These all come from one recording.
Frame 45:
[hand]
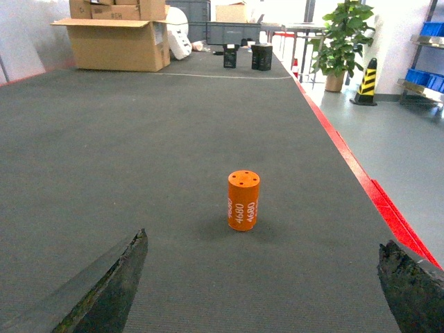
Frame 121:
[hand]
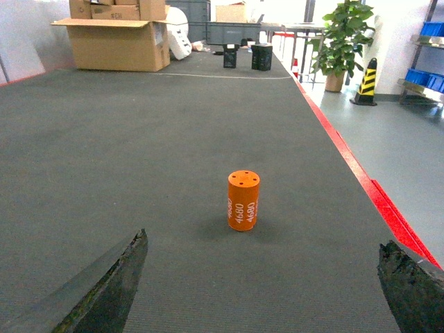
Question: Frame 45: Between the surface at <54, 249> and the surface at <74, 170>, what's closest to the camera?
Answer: The surface at <54, 249> is closer to the camera.

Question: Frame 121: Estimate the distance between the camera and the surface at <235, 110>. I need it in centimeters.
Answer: I'd estimate 92.4 cm.

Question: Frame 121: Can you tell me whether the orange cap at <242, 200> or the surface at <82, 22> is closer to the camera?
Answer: The orange cap at <242, 200> is in front.

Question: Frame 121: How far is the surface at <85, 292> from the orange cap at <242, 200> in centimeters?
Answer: ~31.5 cm

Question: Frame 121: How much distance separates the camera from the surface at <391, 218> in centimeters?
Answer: I'd say 44.0 cm.

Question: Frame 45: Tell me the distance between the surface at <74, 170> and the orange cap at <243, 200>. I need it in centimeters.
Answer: My estimate is 37.3 cm.

